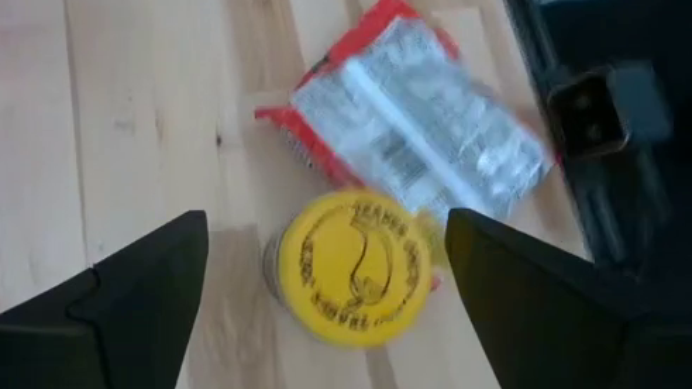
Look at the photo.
In a depth visualization where nearer surfaces are drawn brighter, which would appear brighter, the yellow-lidded spice can at (x=357, y=267) or the noodle pkt at (x=420, y=134)?
=> the yellow-lidded spice can
Would a camera move just long enough to touch the yellow-lidded spice can at (x=357, y=267) be too short to touch the noodle pkt at (x=420, y=134)?
=> yes
